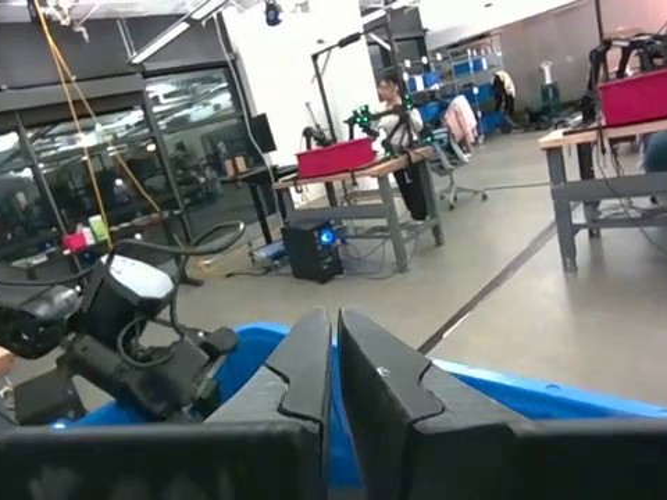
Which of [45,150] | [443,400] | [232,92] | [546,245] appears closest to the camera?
[443,400]

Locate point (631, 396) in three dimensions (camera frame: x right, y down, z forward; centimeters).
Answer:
(116.6, 57.5, 186.3)

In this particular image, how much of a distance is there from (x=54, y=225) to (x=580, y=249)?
4.722 m

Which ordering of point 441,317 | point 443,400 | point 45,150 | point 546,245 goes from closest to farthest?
point 443,400 < point 441,317 < point 546,245 < point 45,150

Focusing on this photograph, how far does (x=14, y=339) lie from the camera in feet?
1.386

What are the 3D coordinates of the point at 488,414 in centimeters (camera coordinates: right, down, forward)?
(2.0, 2.1, 6.1)

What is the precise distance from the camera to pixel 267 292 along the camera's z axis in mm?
4007

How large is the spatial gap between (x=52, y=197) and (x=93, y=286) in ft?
15.582

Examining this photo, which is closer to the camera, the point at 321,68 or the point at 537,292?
the point at 537,292

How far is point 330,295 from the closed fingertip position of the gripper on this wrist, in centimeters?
350.2

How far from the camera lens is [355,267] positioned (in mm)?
4061

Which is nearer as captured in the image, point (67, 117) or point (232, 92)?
point (67, 117)

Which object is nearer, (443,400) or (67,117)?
(443,400)

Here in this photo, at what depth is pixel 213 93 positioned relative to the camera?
5445mm

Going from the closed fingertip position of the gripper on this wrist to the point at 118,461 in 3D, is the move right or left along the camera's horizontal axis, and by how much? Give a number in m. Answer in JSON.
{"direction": "left", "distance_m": 0.019}

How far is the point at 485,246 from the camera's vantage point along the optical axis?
12.416 ft

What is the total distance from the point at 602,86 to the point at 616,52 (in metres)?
0.280

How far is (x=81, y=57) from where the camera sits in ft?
15.177

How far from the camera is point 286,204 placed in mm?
4376

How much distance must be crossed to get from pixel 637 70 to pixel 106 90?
4758mm

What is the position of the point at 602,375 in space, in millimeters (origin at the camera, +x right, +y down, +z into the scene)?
(1142, 536, 2016)

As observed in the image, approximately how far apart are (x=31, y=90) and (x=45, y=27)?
0.643m

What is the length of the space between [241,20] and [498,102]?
10.950 feet

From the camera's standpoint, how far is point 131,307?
420mm

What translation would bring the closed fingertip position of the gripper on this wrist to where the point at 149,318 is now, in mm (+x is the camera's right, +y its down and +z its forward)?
(-183, 50, 323)

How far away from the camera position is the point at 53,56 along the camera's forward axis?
4481mm

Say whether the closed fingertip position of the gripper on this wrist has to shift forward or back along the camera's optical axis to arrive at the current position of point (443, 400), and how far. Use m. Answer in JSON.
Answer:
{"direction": "back", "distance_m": 0.045}
